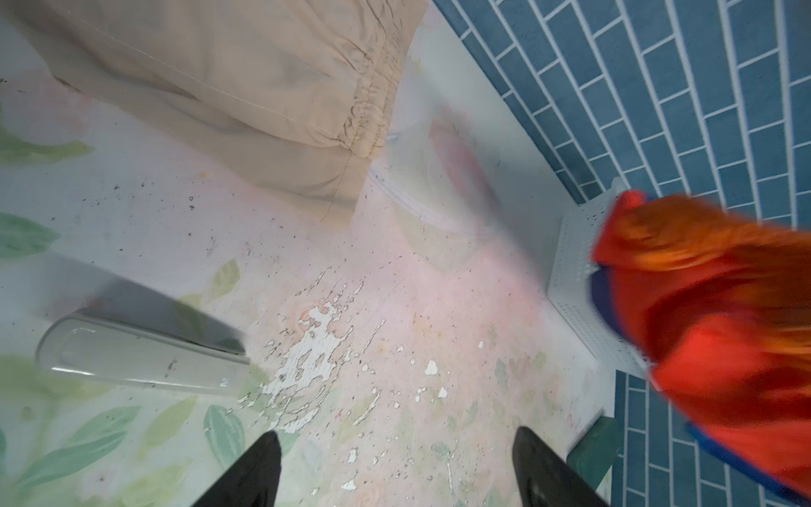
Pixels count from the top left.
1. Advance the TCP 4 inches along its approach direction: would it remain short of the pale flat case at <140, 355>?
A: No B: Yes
A
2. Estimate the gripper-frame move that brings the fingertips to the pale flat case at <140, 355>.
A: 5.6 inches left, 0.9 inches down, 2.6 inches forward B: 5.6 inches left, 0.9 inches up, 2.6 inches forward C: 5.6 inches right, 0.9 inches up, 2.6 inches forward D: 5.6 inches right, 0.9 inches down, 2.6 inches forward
A
